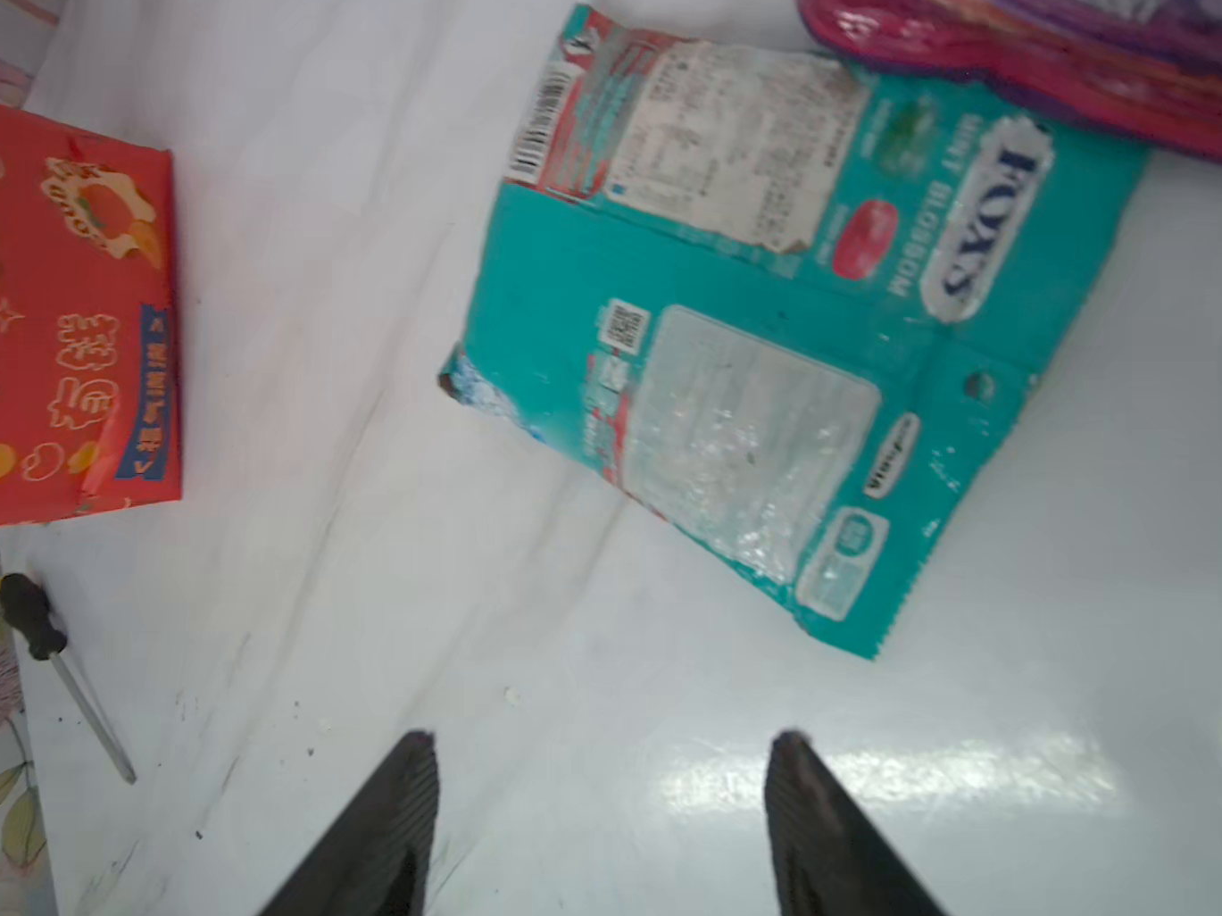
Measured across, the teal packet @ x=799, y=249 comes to 15.3 cm.
